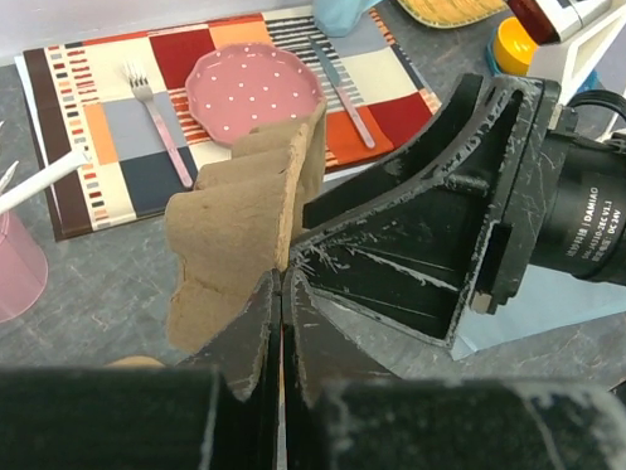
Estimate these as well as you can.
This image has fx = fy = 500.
Q: How far does the camera sit from the point at [455, 103]? Report lengths in inches. Round it.
A: Roughly 10 inches.
Q: Tell me the distance from the viewpoint to the point at [445, 256]. Report lengths in inches. Round it.
A: Roughly 8 inches.
Q: Is the gap between the camera and the point at [29, 125] smaller than 40 inches?
A: Yes.
Q: Work out how far the point at [178, 412] is from the point at [29, 125]. Report lengths in inches. Round it.
A: Roughly 28 inches.
Q: How far from the camera would you say the point at [343, 189] is? Report lengths in inches. Round it.
A: Roughly 11 inches.
Q: Say which is nearer to the lens: the point at [96, 168] or the point at [478, 178].
A: The point at [478, 178].
Q: Is the point at [178, 412] less than 0.53 inches out from the lens?
A: No.
